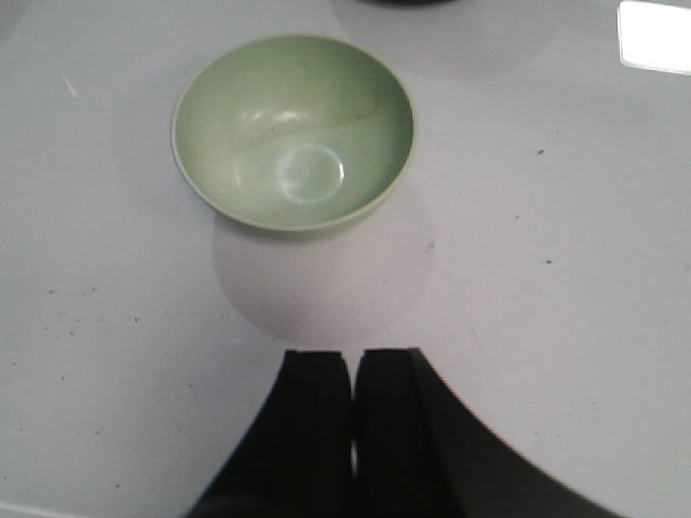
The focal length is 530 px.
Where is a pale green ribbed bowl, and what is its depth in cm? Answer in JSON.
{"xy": [294, 126], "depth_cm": 37.1}
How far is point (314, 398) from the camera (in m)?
0.09
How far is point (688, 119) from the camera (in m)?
0.38
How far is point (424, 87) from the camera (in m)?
0.39
